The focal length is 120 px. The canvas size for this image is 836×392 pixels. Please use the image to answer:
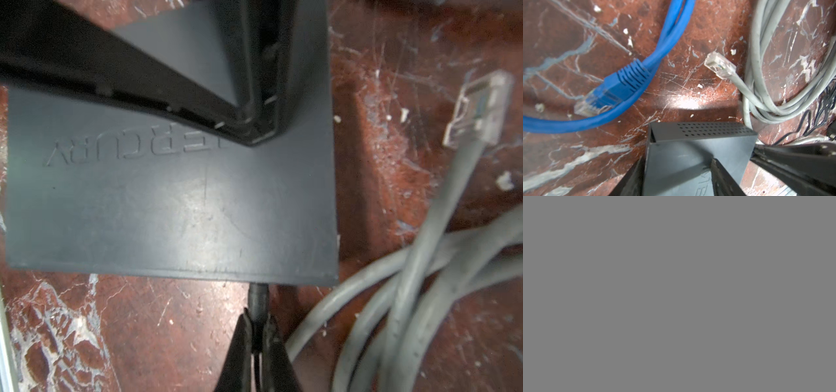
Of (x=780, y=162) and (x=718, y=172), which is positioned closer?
(x=718, y=172)

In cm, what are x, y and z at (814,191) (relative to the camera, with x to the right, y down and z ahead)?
(10.5, 6.7, 9.2)

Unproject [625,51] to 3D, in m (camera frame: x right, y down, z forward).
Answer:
(-0.033, -0.027, 0.072)

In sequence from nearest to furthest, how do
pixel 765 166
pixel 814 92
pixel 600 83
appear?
1. pixel 600 83
2. pixel 765 166
3. pixel 814 92

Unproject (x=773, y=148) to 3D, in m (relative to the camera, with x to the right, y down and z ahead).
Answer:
(0.101, 0.051, 0.127)

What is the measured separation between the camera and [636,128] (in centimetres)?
8.8

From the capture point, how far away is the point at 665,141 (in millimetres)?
73

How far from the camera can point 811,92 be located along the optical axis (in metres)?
0.179

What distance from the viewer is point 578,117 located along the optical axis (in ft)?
0.233

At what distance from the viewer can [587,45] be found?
2.48 inches

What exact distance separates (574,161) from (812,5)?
0.264 m

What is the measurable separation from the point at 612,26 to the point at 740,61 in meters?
0.106

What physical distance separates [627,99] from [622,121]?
22 millimetres

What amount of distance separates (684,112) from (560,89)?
82 mm

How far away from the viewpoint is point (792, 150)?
12.8 cm

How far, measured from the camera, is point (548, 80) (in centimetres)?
6.0

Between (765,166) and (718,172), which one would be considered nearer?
(718,172)

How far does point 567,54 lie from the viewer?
6.1cm

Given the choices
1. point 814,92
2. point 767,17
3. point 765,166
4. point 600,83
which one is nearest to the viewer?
point 600,83

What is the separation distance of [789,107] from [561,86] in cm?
23.9

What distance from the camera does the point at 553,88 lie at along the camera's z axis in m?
0.062

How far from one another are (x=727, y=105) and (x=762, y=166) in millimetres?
70

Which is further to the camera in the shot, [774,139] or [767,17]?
[774,139]
